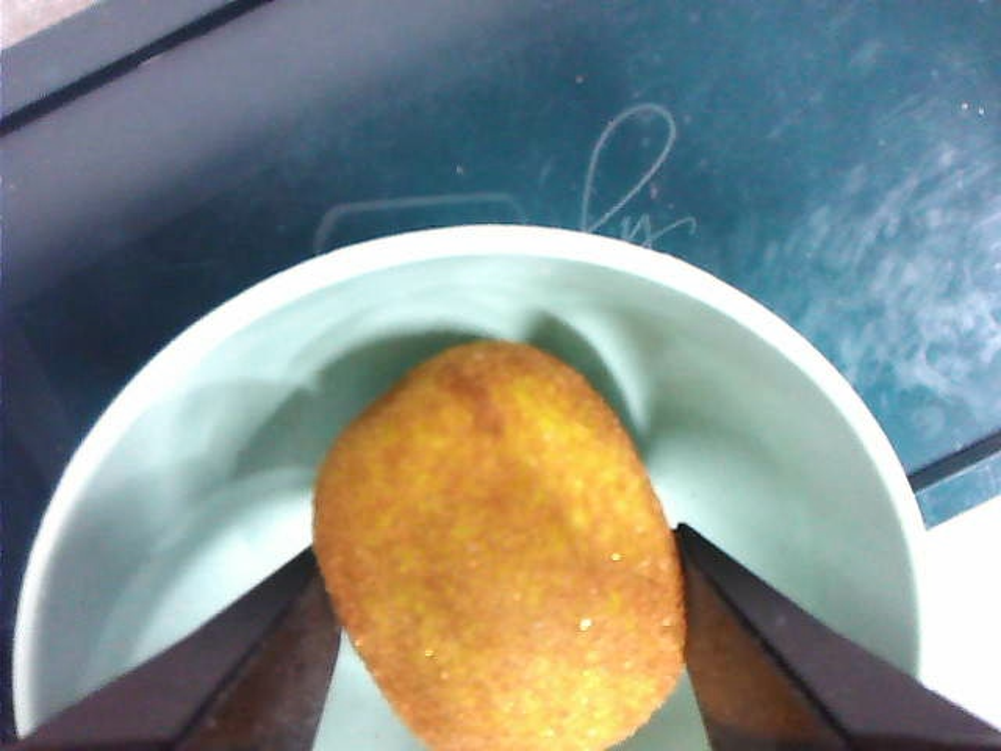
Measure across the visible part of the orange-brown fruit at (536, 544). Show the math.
Physical span ~ 4.8 cm
Opposite edges: (350, 638), (651, 487)
Span in the image = sqrt((651 - 350)**2 + (638 - 487)**2) = 337 px
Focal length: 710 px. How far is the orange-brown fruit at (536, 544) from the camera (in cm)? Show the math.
Distance from the camera = focal length * physical span / span in the image = 710 * 4.8 / 337 = 10.1 cm
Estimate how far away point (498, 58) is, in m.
0.136
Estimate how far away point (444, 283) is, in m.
0.098
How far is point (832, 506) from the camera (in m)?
0.100
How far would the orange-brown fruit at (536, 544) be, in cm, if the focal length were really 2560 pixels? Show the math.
Distance from the camera = focal length * physical span / span in the image = 2560 * 4.8 / 337 = 36.5 cm
